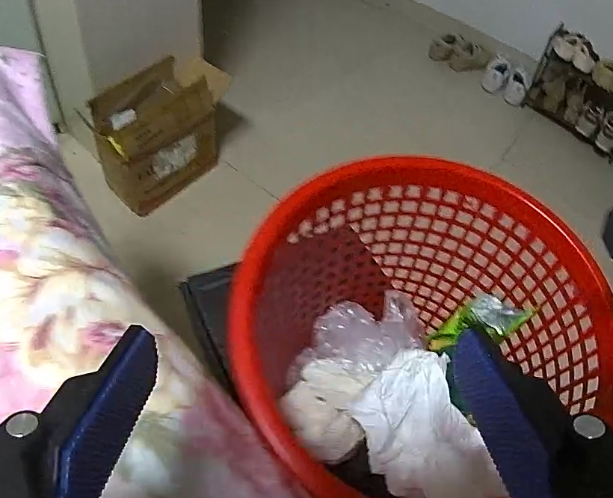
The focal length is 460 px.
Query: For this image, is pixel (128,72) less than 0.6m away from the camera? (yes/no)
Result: No
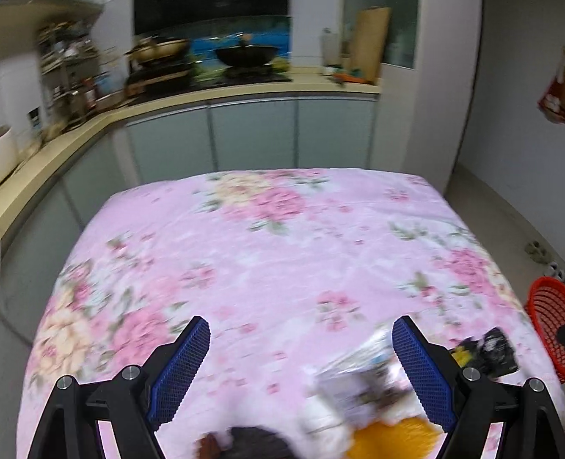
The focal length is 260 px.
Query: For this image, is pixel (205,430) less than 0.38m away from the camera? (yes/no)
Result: Yes
